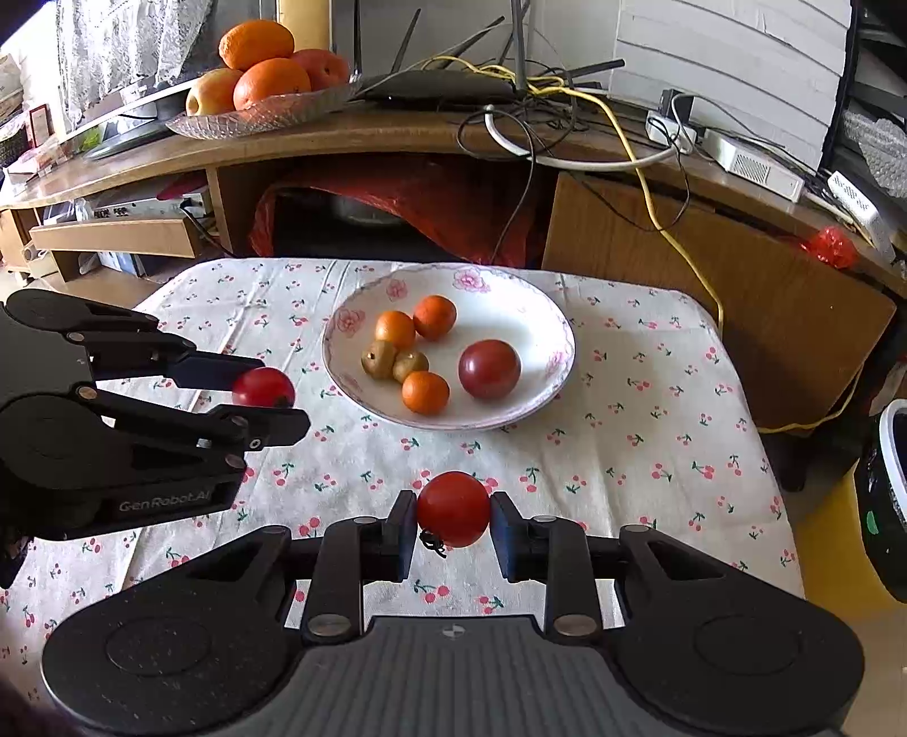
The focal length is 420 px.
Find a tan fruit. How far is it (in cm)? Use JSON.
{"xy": [212, 90], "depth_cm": 30.8}
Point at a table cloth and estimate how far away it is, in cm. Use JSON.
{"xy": [647, 436], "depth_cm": 27.8}
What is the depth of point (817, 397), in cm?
38.6
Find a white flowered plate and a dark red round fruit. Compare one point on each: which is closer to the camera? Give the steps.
White flowered plate: at (499, 305), depth ≈ 34.9 cm
Dark red round fruit: at (489, 364), depth ≈ 26.8 cm
Compare the depths: 26.8 < 34.9
Answer: dark red round fruit
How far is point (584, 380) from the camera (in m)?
0.314
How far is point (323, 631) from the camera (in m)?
0.055
